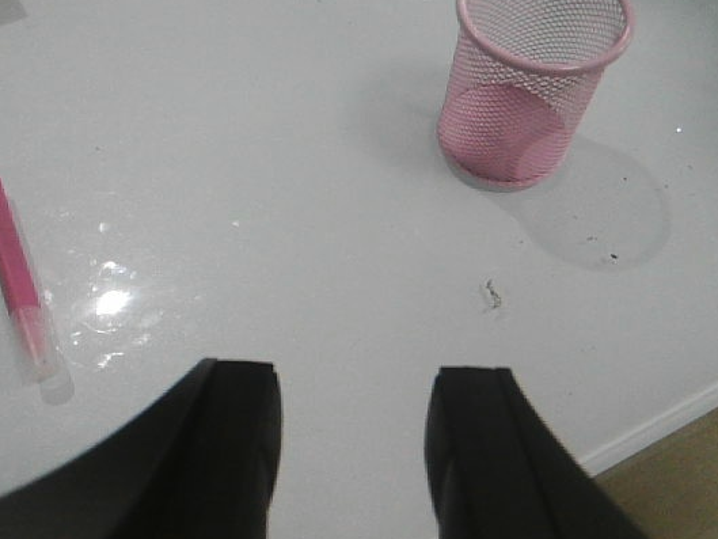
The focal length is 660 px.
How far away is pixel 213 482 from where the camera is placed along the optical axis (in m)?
0.09

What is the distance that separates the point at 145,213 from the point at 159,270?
4.0 cm

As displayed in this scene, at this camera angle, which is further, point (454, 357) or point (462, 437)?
point (454, 357)

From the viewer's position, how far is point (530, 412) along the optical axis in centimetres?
10.1

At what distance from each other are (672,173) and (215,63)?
0.989 feet

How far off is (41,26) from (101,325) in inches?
9.37

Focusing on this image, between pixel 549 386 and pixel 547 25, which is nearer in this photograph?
pixel 549 386

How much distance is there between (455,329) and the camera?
0.35 m

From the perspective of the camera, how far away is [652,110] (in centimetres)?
43.5

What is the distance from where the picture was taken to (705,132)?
427mm

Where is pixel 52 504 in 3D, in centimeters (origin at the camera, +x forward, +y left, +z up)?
(7.4, 3.3, -2.6)

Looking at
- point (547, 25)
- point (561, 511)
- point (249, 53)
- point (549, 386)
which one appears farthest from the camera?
point (249, 53)

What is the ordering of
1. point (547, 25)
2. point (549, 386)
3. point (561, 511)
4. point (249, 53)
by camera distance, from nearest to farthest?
point (561, 511)
point (549, 386)
point (547, 25)
point (249, 53)

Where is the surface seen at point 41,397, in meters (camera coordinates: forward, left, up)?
(0.331, 0.156, -0.063)

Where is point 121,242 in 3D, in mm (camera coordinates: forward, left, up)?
(376, 134, 15)

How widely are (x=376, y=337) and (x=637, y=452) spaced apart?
139mm

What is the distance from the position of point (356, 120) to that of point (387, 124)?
20 millimetres

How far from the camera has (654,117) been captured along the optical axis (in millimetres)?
432

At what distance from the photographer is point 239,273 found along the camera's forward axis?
36.8 cm

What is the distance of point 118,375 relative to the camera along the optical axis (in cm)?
33.8

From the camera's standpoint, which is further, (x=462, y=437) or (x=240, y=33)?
(x=240, y=33)

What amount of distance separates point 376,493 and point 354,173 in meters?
0.19

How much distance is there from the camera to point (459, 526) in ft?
0.28
